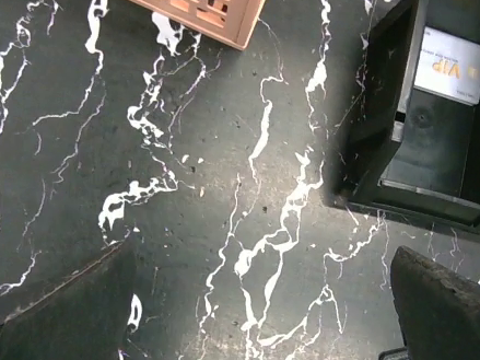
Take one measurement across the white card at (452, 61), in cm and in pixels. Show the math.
True span ≈ 5.3 cm
Edge pixels: (442, 95), (460, 39)
Span in pixels = √((460 − 442)² + (95 − 39)²) = 59 px
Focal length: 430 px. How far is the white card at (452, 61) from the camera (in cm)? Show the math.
Distance = focal length × true span / span in pixels = 430 × 5.3 / 59 = 38.6 cm
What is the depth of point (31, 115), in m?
0.310
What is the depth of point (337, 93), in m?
0.356
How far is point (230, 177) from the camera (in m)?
0.336
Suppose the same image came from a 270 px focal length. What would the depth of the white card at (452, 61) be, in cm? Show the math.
Distance = focal length × true span / span in pixels = 270 × 5.3 / 59 = 24.3 cm
